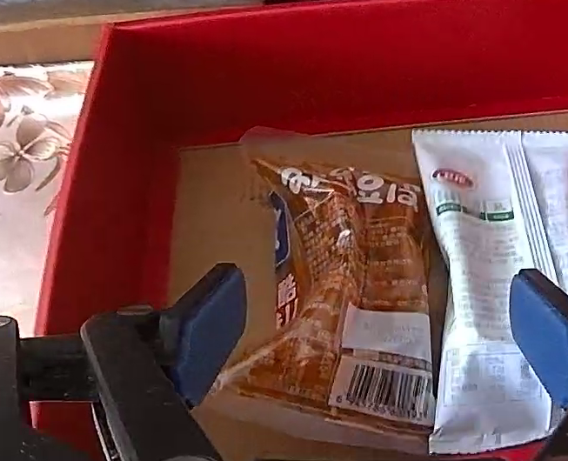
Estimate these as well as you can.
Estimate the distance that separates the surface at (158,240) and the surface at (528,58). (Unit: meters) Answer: Approx. 0.18 m.
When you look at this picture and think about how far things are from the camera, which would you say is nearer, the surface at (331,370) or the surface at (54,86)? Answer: The surface at (331,370).
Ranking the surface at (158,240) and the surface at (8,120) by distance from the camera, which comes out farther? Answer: The surface at (8,120).
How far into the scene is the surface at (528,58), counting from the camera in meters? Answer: Approx. 0.27 m.
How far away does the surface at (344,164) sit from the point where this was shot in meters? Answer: Approx. 0.26 m.
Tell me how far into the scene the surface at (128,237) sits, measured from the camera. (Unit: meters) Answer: Approx. 0.25 m.
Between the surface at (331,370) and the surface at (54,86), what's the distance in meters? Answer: Approx. 0.21 m.
